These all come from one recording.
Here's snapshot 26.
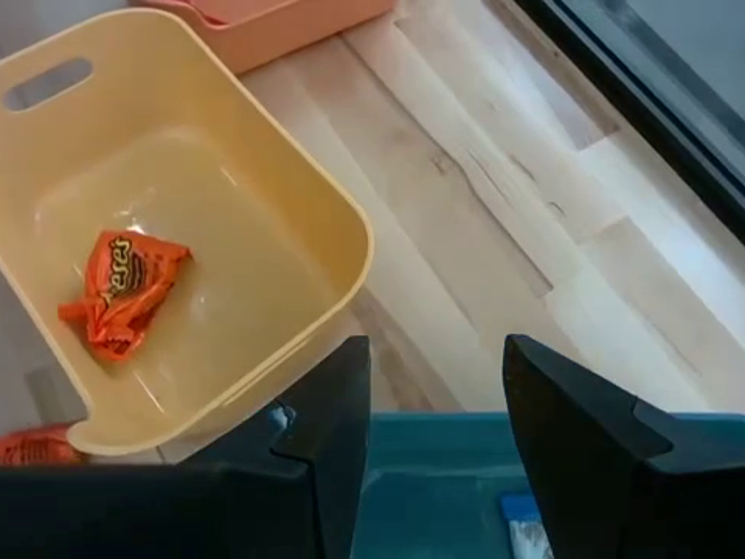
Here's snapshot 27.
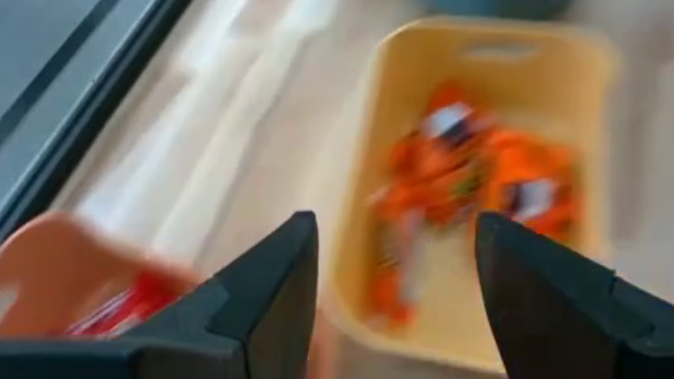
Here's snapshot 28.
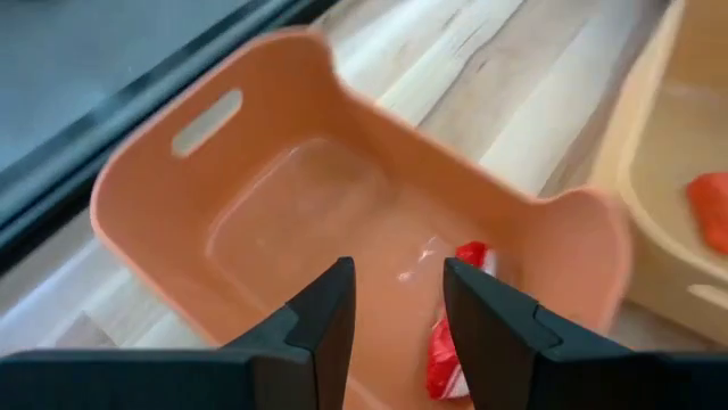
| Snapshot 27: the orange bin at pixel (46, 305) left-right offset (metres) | 0.200 to the left |
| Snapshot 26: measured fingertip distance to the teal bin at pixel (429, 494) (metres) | 0.168 |
